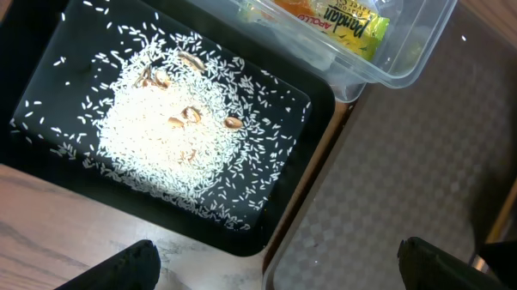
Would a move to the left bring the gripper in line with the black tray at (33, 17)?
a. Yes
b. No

a

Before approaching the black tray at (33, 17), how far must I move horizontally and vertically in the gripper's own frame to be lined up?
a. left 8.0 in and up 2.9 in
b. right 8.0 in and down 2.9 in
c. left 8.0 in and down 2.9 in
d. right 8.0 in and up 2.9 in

a

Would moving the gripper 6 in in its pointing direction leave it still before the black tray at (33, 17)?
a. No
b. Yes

b

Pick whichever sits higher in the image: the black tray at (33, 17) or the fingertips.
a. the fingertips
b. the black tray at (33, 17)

b

